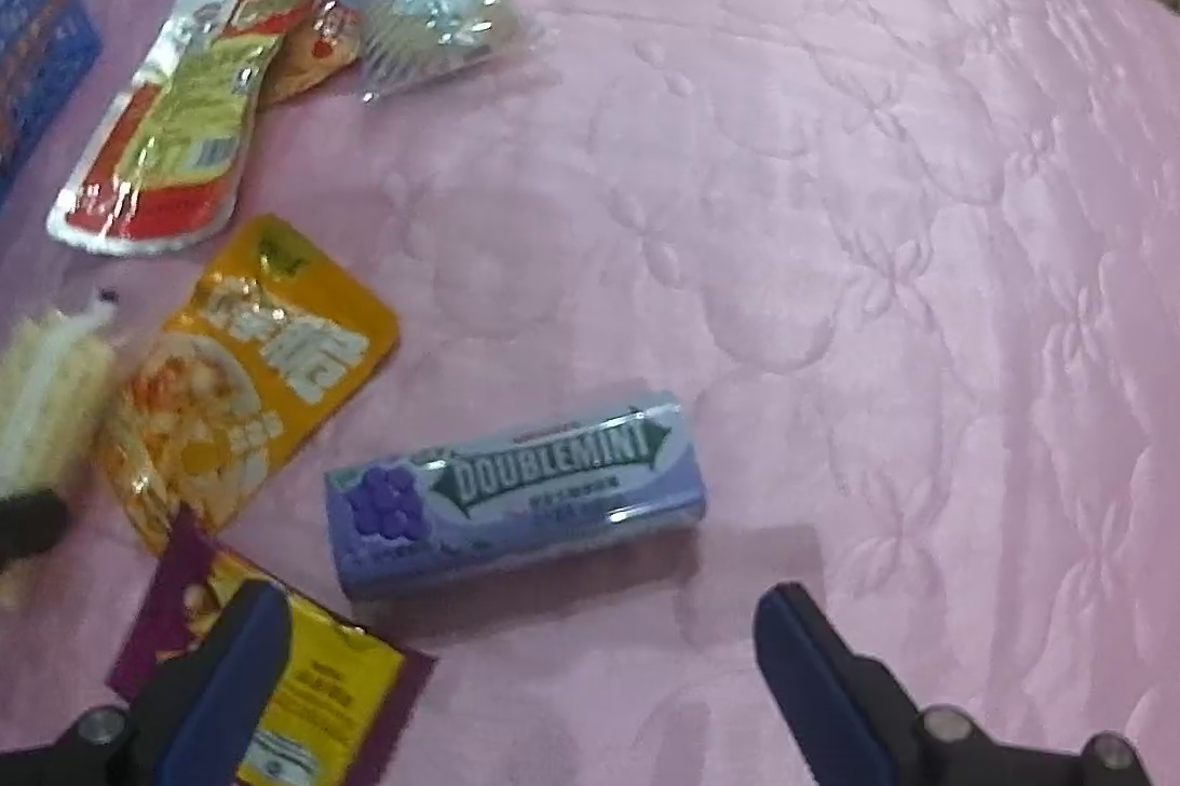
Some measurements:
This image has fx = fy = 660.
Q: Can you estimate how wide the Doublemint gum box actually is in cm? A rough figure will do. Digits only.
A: 3
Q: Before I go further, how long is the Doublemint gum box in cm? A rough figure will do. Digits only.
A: 7
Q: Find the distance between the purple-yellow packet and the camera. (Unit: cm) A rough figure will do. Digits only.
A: 12
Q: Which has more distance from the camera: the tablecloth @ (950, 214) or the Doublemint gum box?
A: tablecloth
